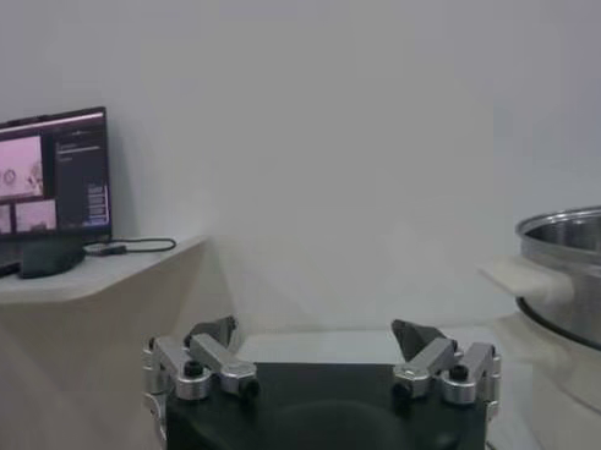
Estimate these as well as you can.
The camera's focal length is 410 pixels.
1. What's the z-distance of the spot at (107,18) from the camera?
81.0 centimeters
2. Estimate the distance from the camera to the laptop seen at (33,184).
81.4 centimeters
3. Would the spot at (588,70) be more than 89 centimeters from the camera in this shot? Answer yes or no.
no
4. How far is the spot at (454,92) from me, looking through this camera?
69.3 centimeters
5. How far away does the spot at (156,158) sit from the point where this was shot?
81.7 centimeters
